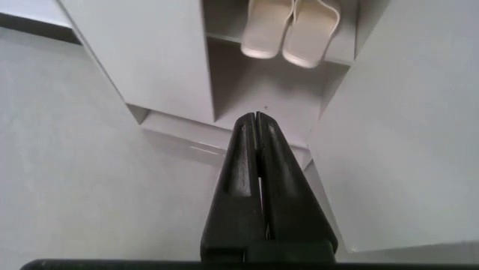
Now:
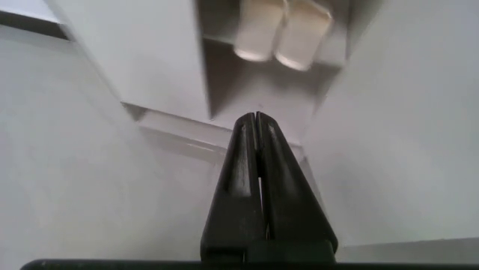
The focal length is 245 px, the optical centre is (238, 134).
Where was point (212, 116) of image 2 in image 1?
[216, 118]
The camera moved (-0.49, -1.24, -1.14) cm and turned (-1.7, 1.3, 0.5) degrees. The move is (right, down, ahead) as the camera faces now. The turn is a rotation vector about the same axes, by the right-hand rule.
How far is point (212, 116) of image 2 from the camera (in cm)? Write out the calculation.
Same point in image 1: (216, 118)
Lens distortion: small
Corrected for the turn = (216, 118) rotated by (1.7, -1.3, -0.5) degrees = (210, 111)
Parallax in y = 111 - 116 = -5 px, too small to triangulate
Estimated depth ≈ 73.0 cm
